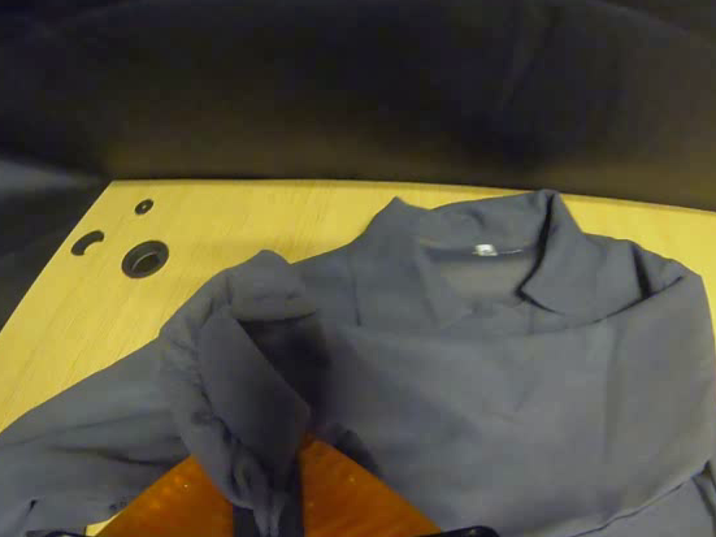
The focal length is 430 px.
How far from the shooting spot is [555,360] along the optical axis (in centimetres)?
27.8

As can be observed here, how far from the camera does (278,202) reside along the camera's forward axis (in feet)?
1.467

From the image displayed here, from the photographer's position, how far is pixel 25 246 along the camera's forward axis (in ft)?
1.633

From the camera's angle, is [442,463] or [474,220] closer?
[442,463]

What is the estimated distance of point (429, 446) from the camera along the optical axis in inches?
9.63

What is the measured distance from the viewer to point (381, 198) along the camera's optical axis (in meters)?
0.430

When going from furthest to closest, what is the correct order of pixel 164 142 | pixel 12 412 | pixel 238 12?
pixel 164 142 → pixel 12 412 → pixel 238 12

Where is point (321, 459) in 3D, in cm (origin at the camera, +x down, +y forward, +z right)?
(6.7, 11.7, -0.8)

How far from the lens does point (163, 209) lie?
0.458m

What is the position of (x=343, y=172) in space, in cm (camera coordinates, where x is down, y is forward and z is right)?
(-11.2, 42.1, -1.2)

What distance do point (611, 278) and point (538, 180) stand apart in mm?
134

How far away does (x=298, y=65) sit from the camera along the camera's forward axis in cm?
26.7

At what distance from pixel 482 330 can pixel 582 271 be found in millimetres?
119

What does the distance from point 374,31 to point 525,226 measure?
9.34 inches

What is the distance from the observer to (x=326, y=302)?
1.092 ft

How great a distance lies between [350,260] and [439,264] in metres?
0.078

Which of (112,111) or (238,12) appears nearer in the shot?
(238,12)
